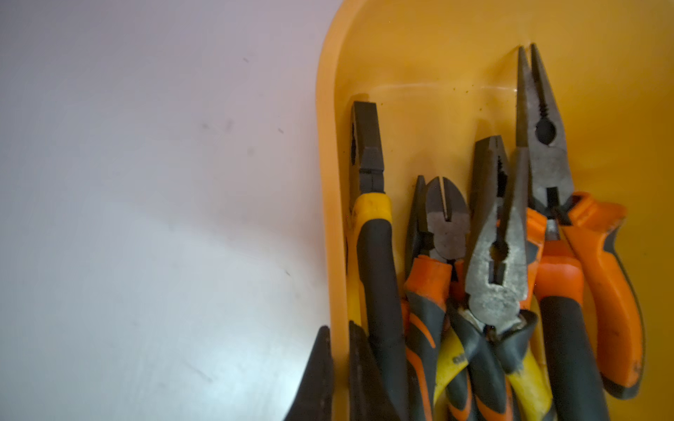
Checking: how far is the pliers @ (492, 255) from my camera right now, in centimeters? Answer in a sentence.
The depth of the pliers @ (492, 255) is 11.6 centimeters.
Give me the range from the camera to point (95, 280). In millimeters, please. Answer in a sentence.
From the viewpoint of this photo, point (95, 280) is 126 millimeters away.
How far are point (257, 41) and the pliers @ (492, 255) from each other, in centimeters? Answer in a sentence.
The estimated distance from the pliers @ (492, 255) to point (257, 41) is 16.6 centimeters.
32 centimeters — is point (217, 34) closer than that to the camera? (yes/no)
Yes.
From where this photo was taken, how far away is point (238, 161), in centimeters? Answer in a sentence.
Point (238, 161) appears at a camera distance of 13.4 centimeters.
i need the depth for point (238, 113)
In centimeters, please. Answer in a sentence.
Point (238, 113) sits 13.4 centimeters from the camera.
